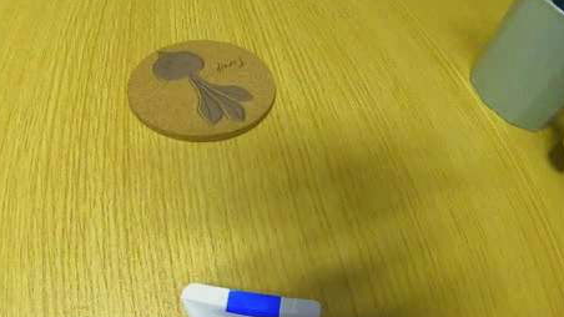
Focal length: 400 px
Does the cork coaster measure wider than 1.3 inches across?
yes
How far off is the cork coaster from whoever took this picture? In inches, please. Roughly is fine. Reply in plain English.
The distance from the camera to the cork coaster is 8 inches.
